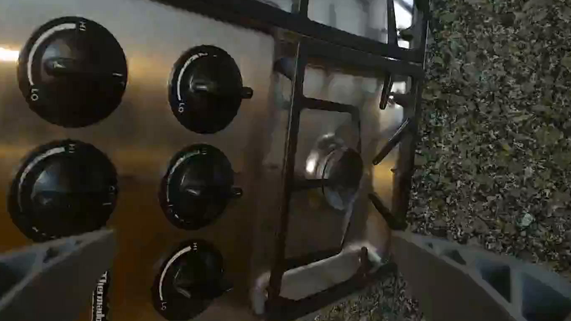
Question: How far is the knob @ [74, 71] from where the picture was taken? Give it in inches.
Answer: 9.4 inches

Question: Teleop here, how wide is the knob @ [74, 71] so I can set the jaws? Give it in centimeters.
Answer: 6.6 centimeters

